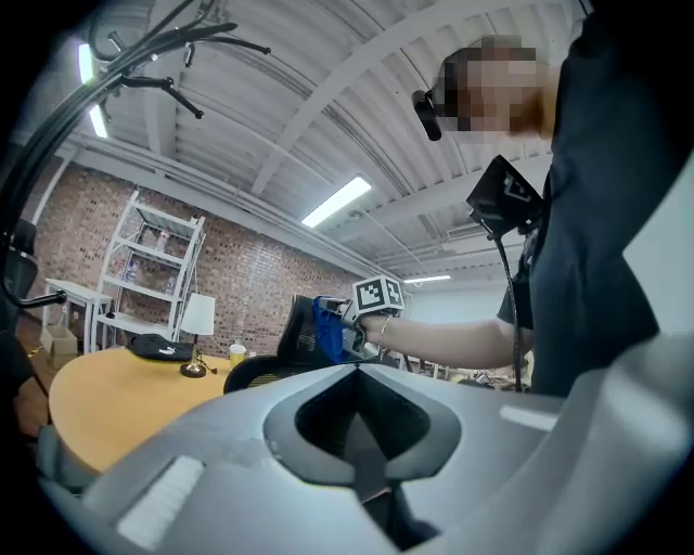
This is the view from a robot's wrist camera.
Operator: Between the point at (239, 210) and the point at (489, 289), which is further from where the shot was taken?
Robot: point at (489, 289)
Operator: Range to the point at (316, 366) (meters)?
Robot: 0.35
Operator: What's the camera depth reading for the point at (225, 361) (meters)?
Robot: 0.82
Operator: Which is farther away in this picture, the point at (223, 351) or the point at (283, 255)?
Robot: point at (283, 255)
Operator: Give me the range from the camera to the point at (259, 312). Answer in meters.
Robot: 2.44
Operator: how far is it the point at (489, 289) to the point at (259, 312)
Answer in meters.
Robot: 4.99
